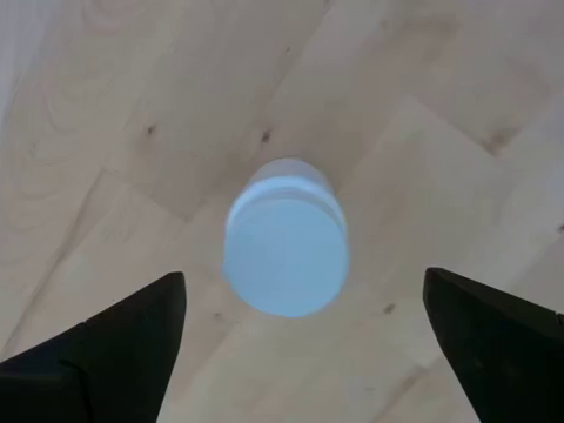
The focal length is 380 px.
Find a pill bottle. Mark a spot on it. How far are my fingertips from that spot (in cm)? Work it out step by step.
Where the fingertips would meet: at (303, 282), depth ≈ 11.0 cm
Pill bottle: at (286, 240), depth ≈ 10.7 cm
Forward = object depth - fingertip depth = 10.7 - 11.0 = -0.3 cm
Right of the fingertips ≈ -0.5 cm
Down from the fingertips ≈ -1.2 cm
Distance = √(forward² + right² + down²) = √((-0.3)² + (-0.5)² + (-1.2)²) = 1.3 cm
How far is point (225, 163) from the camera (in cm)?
17.9
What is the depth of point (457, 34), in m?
0.159
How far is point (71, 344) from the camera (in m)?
0.065
